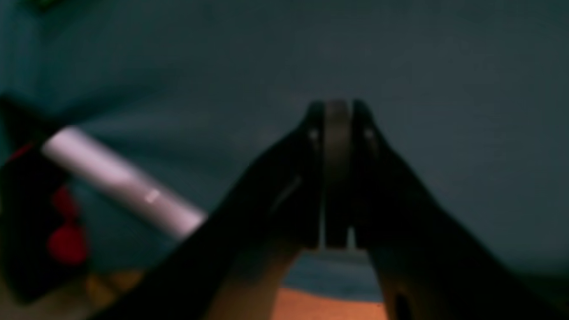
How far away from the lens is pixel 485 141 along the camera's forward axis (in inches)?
6.49

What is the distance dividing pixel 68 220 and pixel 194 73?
10.6cm

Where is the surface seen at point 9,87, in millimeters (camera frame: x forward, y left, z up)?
(239, 168, 45)

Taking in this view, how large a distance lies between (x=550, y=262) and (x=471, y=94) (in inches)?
3.81

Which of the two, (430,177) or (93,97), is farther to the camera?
(93,97)

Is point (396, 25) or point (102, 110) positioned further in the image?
point (102, 110)

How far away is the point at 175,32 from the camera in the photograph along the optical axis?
8.21 inches

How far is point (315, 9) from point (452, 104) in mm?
89

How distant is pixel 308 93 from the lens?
19.0 cm

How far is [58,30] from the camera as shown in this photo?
0.23m

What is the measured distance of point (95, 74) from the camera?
0.736 ft

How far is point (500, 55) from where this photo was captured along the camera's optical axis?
16.1cm

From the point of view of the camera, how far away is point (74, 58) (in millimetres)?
228

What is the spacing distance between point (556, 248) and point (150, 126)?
234 mm

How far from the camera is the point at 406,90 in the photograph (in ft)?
0.57

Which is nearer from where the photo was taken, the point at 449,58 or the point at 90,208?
the point at 449,58

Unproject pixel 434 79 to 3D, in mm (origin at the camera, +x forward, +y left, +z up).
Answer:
(170, -78, 42)

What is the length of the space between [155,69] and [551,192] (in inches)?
8.93

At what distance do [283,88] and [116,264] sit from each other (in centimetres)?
12.9

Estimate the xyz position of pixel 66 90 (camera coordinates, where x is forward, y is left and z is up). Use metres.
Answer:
(0.230, 0.130, 0.043)

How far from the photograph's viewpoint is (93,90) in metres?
0.23
